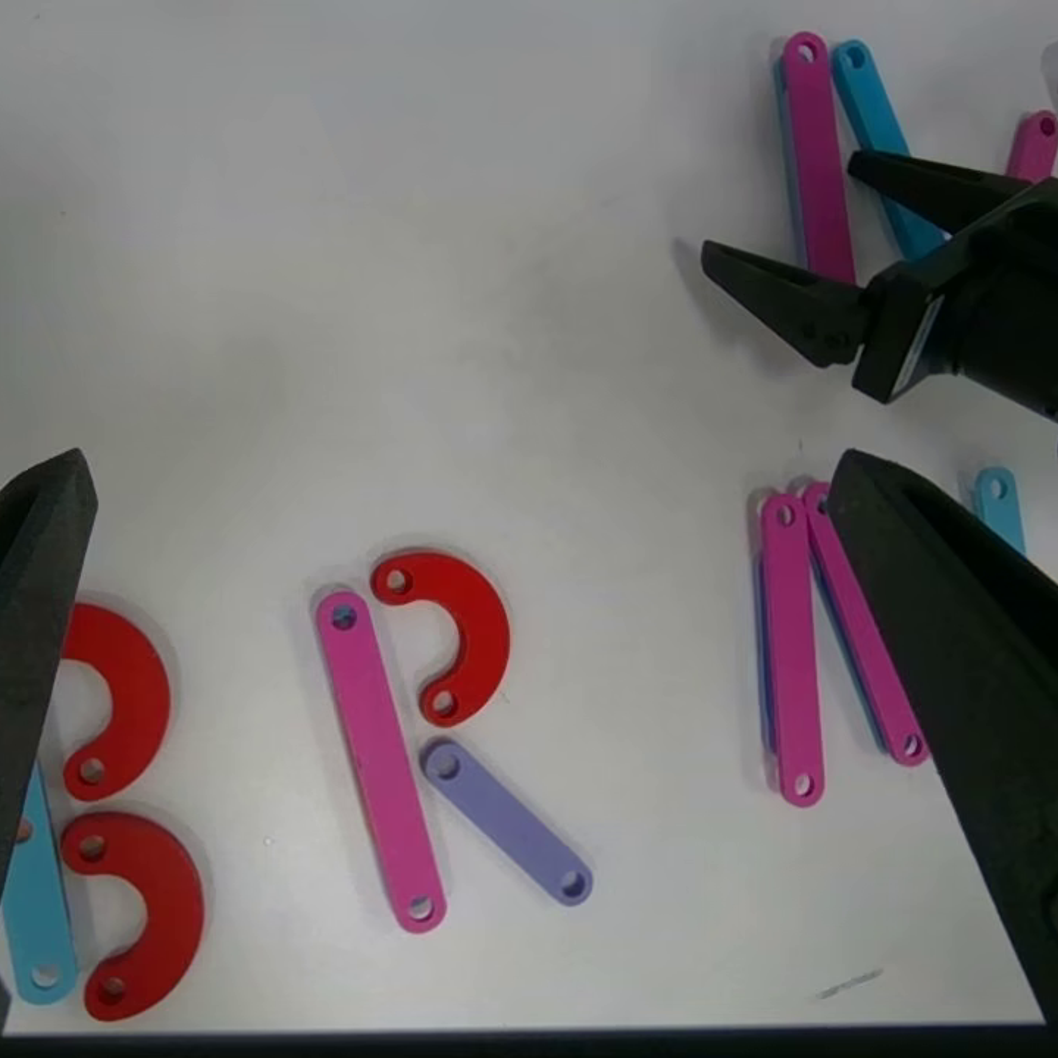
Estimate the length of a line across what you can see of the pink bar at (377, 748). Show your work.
True span ≈ 13.2 cm
Edge pixels: (337, 593), (425, 930)
Span in the image = sqrt((425 - 337)^2 + (930 - 593)^2) = 348 px
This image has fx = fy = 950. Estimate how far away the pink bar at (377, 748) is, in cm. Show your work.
Depth = focal length * true span / span in the image = 950 * 13.2 / 348 = 36.0 cm
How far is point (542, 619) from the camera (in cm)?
38.3
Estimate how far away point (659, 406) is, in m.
0.40
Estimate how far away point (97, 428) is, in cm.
34.8
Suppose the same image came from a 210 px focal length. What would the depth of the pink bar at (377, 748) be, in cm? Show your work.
Depth = focal length * true span / span in the image = 210 * 13.2 / 348 = 8.0 cm
